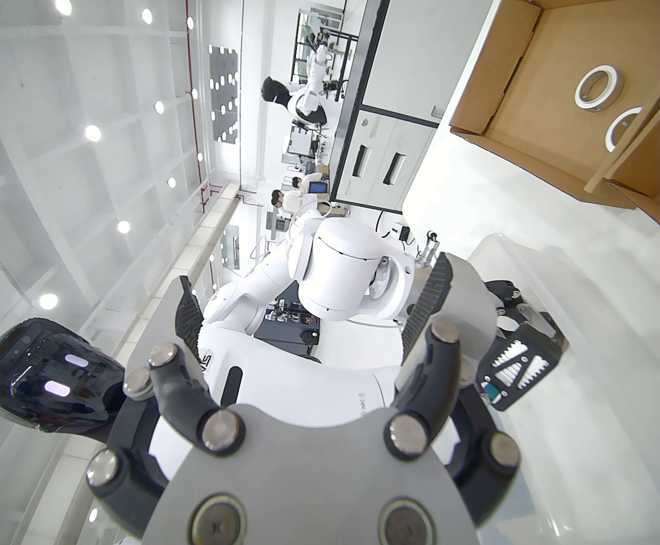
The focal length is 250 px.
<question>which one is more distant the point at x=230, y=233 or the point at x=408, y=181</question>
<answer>the point at x=230, y=233</answer>
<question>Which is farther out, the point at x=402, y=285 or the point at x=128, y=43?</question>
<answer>the point at x=128, y=43</answer>
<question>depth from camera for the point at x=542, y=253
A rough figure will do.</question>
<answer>31 cm</answer>
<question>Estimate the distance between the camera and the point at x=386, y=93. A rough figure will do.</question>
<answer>78 cm</answer>
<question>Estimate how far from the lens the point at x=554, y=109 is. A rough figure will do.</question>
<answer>31 cm</answer>
